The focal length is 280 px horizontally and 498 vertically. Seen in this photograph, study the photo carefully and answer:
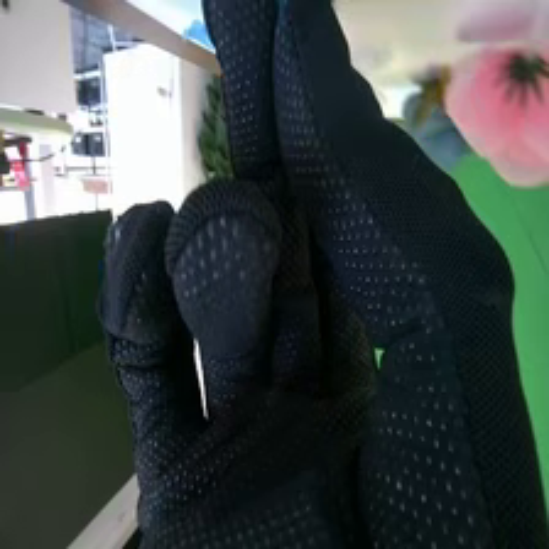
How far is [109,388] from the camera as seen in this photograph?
580mm

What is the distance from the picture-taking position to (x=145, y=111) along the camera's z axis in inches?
107.16

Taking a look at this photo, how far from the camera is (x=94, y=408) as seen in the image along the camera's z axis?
55.5 centimetres

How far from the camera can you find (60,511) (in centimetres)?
50.6

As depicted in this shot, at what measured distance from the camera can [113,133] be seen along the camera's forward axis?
9.491ft

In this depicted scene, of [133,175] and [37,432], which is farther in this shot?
[133,175]

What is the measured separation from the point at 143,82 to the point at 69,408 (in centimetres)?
265.9

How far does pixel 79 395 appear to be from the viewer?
53.0 cm

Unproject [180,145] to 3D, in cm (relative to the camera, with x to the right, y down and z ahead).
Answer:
(-91.8, -67.5, 261.6)

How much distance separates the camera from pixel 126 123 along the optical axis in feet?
9.267

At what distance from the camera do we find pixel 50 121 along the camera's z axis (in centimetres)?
44.5

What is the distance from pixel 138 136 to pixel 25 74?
1266mm

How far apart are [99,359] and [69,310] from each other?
0.265 ft

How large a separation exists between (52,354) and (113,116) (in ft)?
9.506

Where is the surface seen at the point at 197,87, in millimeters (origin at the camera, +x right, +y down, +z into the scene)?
(-782, -1022, 2702)

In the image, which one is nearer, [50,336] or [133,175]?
[50,336]
